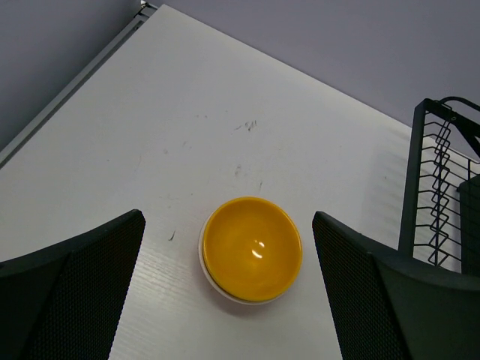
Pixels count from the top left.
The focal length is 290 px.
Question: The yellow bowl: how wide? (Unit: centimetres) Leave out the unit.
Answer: 11.2

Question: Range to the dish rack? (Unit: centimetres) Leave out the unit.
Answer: 47.0

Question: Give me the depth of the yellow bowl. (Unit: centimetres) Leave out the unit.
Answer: 34.3

